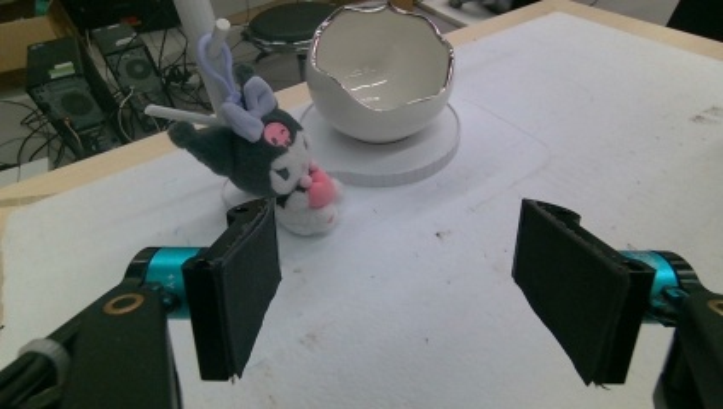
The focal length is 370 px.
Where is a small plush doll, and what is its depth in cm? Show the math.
Pixel: (251, 150)
Edge pixels: (220, 113), (332, 226)
Span in pixels = sqrt((332 - 220)**2 + (226 - 113)**2) = 159 px
Real span ~ 11.2 cm
Distance from the camera = focal length * real span / span in pixels = 370 * 11.2 / 159 = 26.1 cm
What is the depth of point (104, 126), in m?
1.304
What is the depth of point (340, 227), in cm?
30.6
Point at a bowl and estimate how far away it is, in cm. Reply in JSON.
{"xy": [381, 62], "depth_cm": 38.7}
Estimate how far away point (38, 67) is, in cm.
120.7
